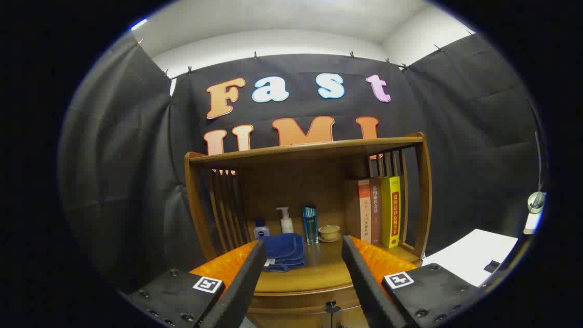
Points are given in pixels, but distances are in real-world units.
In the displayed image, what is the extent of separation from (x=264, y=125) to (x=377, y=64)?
1184 millimetres

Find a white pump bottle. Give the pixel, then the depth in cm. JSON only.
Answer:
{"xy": [285, 220], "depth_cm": 62.6}

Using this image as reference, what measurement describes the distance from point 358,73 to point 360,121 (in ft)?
1.640

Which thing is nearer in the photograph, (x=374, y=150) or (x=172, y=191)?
(x=374, y=150)

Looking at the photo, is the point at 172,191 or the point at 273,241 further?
the point at 172,191

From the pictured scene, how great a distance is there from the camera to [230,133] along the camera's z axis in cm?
94.6

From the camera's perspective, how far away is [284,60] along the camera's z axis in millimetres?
1020

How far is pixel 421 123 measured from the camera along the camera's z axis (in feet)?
3.344

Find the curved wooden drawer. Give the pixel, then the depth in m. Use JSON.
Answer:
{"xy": [302, 299], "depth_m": 0.282}

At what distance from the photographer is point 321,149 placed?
0.350 m

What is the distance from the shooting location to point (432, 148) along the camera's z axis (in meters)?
0.941

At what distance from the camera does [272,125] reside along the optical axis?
0.959 meters

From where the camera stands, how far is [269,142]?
95.3 centimetres

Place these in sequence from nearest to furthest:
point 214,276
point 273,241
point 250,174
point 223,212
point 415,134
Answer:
point 214,276, point 415,134, point 223,212, point 273,241, point 250,174

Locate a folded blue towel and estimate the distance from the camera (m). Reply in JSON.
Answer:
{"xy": [284, 251], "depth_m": 0.444}

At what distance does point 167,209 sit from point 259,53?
4.553ft

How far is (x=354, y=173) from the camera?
695mm

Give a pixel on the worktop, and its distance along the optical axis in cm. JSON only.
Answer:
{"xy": [320, 271], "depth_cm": 38.6}

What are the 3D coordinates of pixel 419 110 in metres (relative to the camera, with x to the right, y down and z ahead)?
(1.058, -0.535, 1.046)

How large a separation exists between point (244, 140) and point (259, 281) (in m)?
0.805

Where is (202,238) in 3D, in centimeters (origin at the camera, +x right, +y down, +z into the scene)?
(-20.3, 18.7, 30.7)
